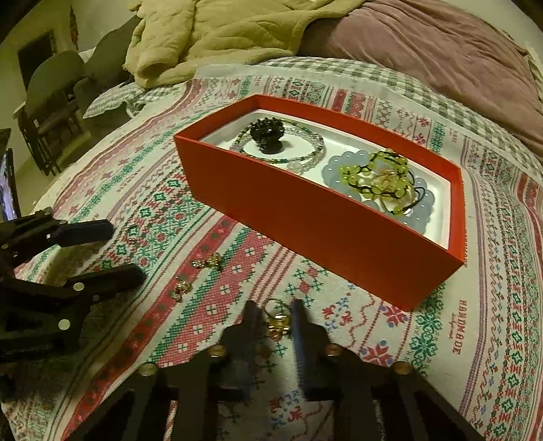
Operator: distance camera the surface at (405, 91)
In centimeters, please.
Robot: 28.1 cm.
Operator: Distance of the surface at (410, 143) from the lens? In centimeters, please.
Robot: 13.5 cm.
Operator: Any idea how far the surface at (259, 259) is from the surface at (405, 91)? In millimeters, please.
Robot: 353 mm.
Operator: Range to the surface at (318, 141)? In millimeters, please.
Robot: 159 mm.
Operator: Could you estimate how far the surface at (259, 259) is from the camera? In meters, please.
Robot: 0.140 m.
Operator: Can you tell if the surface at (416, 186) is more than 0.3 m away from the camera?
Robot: No.
